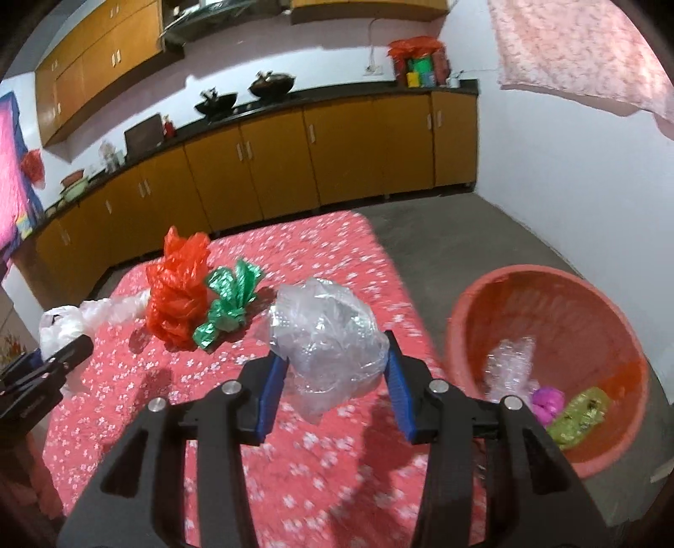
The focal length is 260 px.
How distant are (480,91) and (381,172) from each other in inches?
36.51

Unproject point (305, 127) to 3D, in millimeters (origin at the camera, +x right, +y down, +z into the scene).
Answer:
(-176, -851, 1316)

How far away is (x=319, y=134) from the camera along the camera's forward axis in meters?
1.354

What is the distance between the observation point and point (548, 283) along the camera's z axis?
0.886ft

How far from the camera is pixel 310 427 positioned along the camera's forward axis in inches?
6.97

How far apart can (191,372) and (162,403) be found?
208 mm

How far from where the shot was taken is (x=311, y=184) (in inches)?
60.52

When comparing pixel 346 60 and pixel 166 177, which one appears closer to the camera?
pixel 166 177

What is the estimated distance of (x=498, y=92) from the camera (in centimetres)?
103.0

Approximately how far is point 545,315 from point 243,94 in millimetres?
2153

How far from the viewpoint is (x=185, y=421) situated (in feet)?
0.200

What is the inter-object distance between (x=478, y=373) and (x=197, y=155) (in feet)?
5.517

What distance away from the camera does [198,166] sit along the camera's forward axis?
1.339m

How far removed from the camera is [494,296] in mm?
284

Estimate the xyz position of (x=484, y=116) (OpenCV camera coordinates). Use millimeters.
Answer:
(981, -1041, 1262)

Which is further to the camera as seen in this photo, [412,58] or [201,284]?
[412,58]

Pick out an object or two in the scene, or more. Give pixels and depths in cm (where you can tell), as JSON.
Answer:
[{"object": "orange bag", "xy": [179, 290], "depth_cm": 25.2}, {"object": "green bag", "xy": [230, 299], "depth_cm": 27.4}, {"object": "pink wad", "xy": [547, 401]}, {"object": "orange bin", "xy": [497, 304], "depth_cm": 29.4}, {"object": "crumpled clear plastic bag", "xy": [328, 337]}, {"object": "yellow-green wrapper", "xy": [579, 417]}]

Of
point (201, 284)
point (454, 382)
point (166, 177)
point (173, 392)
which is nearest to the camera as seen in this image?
point (454, 382)
